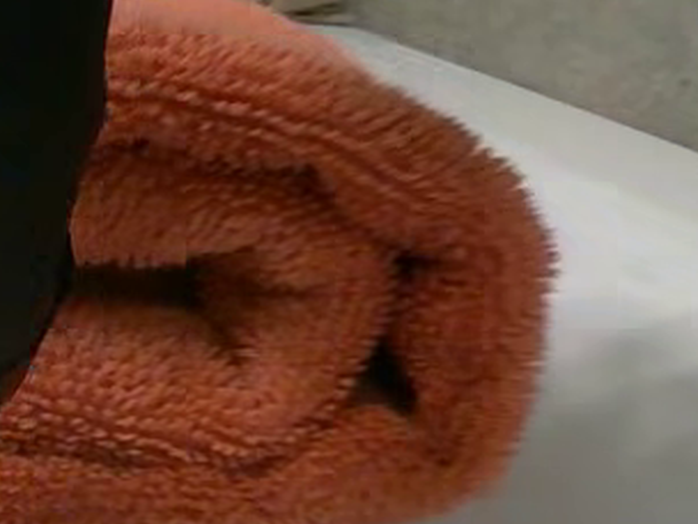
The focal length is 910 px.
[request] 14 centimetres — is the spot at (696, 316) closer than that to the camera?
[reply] No.
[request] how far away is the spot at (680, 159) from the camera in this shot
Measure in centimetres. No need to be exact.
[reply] 49 centimetres.
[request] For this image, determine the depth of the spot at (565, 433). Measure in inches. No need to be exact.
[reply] 7 inches.
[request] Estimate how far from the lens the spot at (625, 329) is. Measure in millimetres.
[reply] 233 millimetres.
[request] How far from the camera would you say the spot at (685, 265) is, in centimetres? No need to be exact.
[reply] 30 centimetres.
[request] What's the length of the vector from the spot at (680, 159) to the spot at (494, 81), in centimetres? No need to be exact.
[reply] 18 centimetres.
